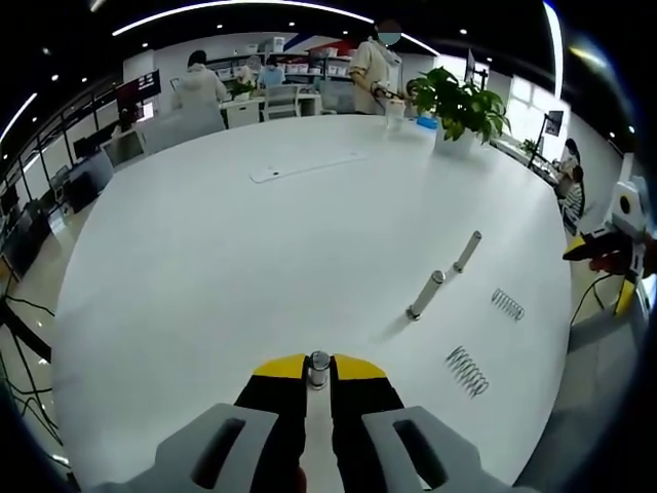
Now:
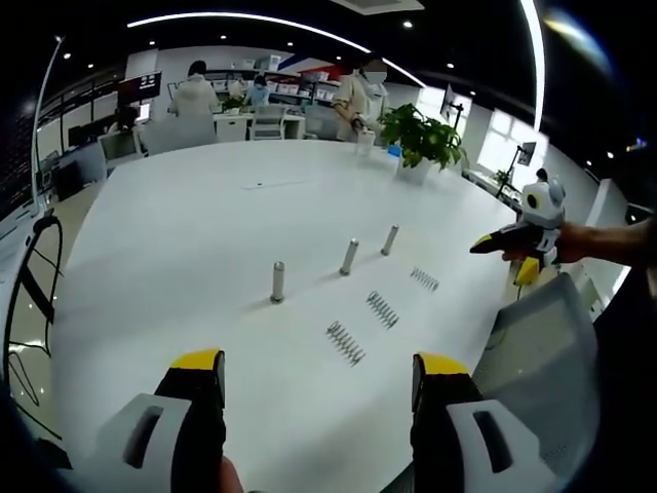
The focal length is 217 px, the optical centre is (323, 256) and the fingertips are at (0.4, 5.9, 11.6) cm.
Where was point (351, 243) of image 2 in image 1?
[432, 280]
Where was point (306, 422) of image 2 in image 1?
out of view
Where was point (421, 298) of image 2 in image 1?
[507, 339]
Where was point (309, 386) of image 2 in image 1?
out of view
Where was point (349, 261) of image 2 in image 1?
[425, 300]
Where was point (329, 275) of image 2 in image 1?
[394, 323]
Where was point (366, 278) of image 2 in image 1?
[443, 318]
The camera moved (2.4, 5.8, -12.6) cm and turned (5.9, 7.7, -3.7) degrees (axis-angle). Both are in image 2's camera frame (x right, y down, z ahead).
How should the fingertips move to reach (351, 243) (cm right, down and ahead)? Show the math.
Match in image 1: (432, 280)
Lens distortion: small
Corrected for the turn = (432, 280) rotated by (-5.9, -7.7, 3.7) degrees = (397, 307)
Parallax in y = 307 − 243 = 64 px
Pixels from centre = 307 − 256 = 51 px
Depth = (focal length × move down − pixels from centre × move ahead) / parallax = (217 × 5.8 − 51 × (-12.6)) / 64 = (1258.6 − (-642.6)) / 64 = 1901.2 / 64 = 29.7 cm
Right of the camera = (x − centre x) × depth / focal length = (351 − 323) × 29.7 / 217 = 3.8 cm
Down from the camera = (y − centre y) × depth / focal length = (243 − 256) × 29.7 / 217 = -1.8 cm
From the fingertips = (right, down, depth) − fingertips = (3.8, -1.8, 29.7) − (0.4, 5.9, 11.6) = (3.4, -7.7, 18.1) cm
Is that point where the fingertips would close? no
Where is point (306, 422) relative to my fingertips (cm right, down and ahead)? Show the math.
Match in image 1: out of view, so can't triangulate
Depth ≈ 15.5 cm
Right of the camera ≈ -1.6 cm
Down from the camera ≈ 15.1 cm
From the fingertips = (right, down, depth) − fingertips = (-1.6, 15.1, 15.5) − (0.4, 5.9, 11.6) = (-2.0, 9.2, 3.9) cm
Is that point where the fingertips would close? no
